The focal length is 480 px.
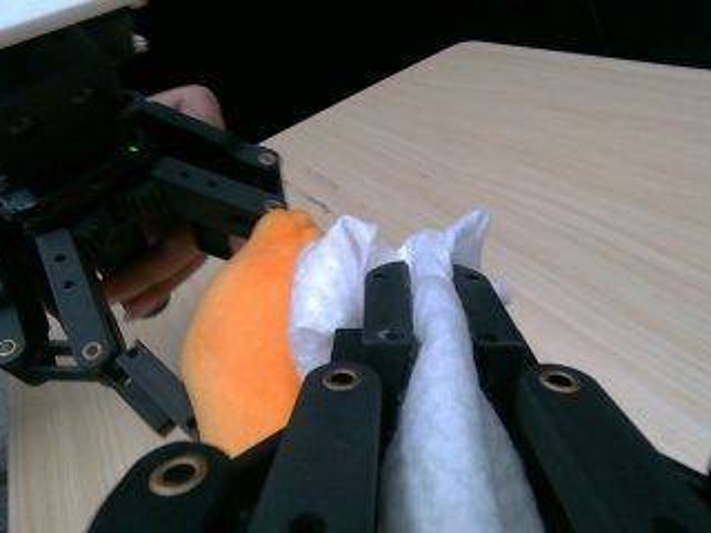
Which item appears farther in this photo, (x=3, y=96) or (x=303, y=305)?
(x=3, y=96)

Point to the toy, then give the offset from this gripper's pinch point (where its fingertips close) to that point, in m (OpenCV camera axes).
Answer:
(238, 334), offset (-0.039, 0.009, -0.004)

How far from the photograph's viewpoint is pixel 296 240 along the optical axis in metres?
0.140

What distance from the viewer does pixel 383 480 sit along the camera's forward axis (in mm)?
63

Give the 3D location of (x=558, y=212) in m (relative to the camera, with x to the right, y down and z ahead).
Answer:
(0.139, -0.037, 0.324)

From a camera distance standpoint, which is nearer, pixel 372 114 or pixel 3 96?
pixel 3 96

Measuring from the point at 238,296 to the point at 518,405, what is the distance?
0.238 feet

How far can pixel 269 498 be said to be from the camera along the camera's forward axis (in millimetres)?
49

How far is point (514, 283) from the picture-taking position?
285 millimetres

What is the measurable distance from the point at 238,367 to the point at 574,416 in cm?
6.6

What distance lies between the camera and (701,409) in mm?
199

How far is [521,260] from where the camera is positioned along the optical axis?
0.980 ft

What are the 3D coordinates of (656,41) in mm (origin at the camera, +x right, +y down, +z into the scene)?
(842, -631, 1309)

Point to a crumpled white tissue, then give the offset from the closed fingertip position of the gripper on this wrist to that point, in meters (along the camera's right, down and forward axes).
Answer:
(425, 389), offset (-0.003, 0.012, -0.042)

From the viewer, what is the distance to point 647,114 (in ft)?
1.263

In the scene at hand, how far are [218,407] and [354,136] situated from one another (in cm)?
44.1

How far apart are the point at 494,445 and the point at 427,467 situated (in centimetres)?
1.4

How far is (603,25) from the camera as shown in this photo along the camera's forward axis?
1324 millimetres

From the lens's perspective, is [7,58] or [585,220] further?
[585,220]
